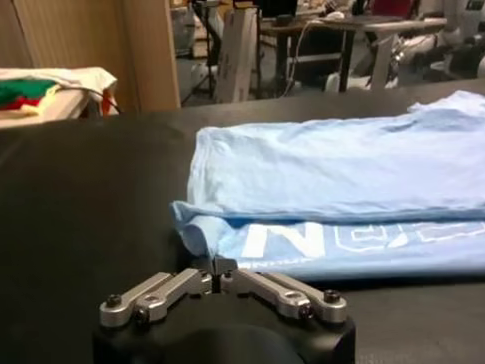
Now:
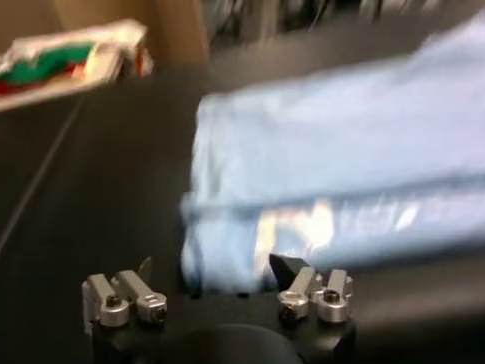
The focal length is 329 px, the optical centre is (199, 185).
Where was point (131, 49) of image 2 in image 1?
[98, 91]
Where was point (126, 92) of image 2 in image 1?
[78, 133]
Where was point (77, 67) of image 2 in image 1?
[30, 101]
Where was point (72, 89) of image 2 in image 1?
[20, 123]
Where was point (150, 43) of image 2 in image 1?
[123, 92]
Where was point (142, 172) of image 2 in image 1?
[73, 233]
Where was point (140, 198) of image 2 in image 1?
[60, 271]
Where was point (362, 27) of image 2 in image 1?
[339, 93]
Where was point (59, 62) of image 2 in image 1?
[10, 93]
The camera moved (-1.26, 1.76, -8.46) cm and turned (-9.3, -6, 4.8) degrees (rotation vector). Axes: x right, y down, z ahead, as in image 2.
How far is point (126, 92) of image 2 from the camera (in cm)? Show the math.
Same point in image 1: (78, 133)
Lens distortion: small
With the camera's turn undone = (78, 133) rotated by (9.3, 6, -4.8) degrees = (106, 88)
Parallax in x = 106 - 126 = -20 px
Pixels from centre = 106 - 199 = -93 px
Depth = (focal length · move right - pixels from centre · move ahead) / parallax = (329 · (-1.26) - (-93) · (-8.46)) / (-20) = (-414.54 - 786.78) / (-20) = -1201.32 / (-20) = 60.1 cm
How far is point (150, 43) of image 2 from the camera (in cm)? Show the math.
Same point in image 1: (123, 92)
Lens distortion: small
With the camera's turn undone = (123, 92) rotated by (9.3, 6, -4.8) degrees = (145, 39)
Parallax in x = 145 - 150 = -5 px, too small to triangulate
Depth by eye ≈ 187.8 cm
